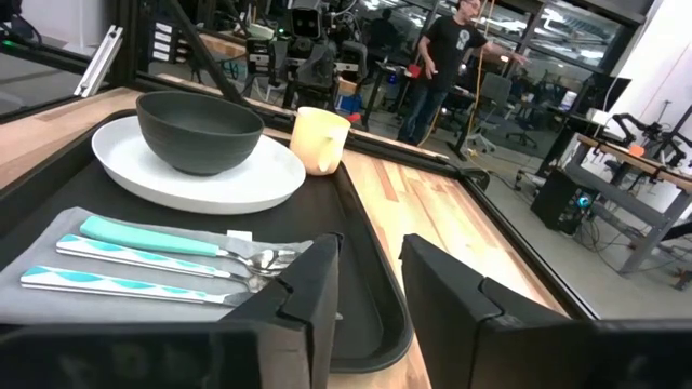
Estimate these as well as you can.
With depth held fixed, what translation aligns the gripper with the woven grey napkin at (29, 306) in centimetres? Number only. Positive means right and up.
[-21, -9]
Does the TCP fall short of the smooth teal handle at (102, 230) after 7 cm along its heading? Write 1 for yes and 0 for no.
1
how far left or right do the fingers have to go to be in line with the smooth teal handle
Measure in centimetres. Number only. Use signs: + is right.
-21
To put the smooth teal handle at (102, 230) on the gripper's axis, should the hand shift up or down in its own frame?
down
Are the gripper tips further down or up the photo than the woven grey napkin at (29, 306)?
up
